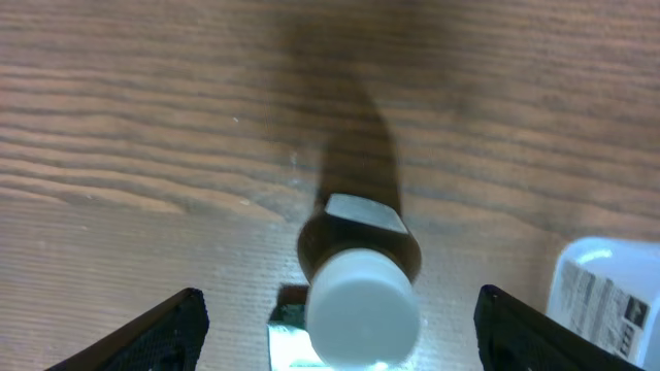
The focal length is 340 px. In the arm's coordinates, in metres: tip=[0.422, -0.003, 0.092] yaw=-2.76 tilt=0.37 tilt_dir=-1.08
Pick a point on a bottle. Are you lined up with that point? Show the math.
Bottle: pixel (372, 338)
Spot straight below the gripper: (329, 304)
Error right in the image: about 0.012 m
Error up in the image: about -0.003 m
Image right, in the arm's axes = (cos(yaw), sin(yaw)) = (cos(-2.76), sin(-2.76)) = (-0.928, -0.372)
Image up, in the arm's axes = (-sin(yaw), cos(yaw)) = (0.372, -0.928)
Move = error right * image right + error up * image up = 0.012 * (-0.928, -0.372) + (-0.003) * (0.372, -0.928) = (-0.012, -0.002) m
Target = tip + move = (0.422, -0.003) + (-0.012, -0.002) = (0.410, -0.005) m
Length of the move = sqrt((-0.012)^2 + (-0.002)^2) = 0.012 m
Lined up (within 0.02 m)? 0.012 < 0.02, so yes
